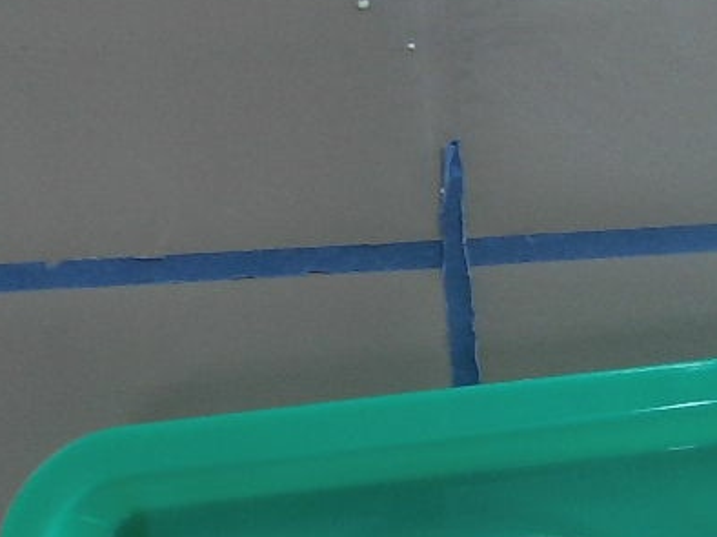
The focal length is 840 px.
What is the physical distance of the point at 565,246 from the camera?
293 mm

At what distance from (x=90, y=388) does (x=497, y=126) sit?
164mm

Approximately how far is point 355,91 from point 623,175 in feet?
0.320

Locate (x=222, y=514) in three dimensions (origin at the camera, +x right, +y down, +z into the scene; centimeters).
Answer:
(-4.2, 7.6, 25.5)

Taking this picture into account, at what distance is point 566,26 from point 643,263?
3.50 inches

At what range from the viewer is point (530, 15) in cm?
31.0

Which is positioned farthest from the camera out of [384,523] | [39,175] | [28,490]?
[39,175]

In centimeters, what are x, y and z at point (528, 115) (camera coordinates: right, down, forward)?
(5.9, -5.3, 30.2)

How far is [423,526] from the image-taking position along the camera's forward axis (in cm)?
26.2

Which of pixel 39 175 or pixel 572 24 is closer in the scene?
pixel 39 175

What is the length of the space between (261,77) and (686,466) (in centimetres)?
19.3

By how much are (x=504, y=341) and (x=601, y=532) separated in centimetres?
6.8

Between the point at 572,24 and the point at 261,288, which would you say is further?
the point at 572,24

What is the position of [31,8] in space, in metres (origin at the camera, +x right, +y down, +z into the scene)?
(-0.113, -0.090, 0.296)

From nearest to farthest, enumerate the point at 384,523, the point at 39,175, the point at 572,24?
1. the point at 384,523
2. the point at 39,175
3. the point at 572,24

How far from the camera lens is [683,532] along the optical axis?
270mm

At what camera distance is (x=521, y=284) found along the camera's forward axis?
0.288m

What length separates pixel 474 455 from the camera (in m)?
0.261

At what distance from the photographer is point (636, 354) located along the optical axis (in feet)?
0.938

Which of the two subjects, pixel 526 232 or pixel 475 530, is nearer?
pixel 475 530

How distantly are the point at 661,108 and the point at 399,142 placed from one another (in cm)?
9.5

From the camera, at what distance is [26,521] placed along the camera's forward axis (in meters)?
0.223

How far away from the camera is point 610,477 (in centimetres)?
27.2
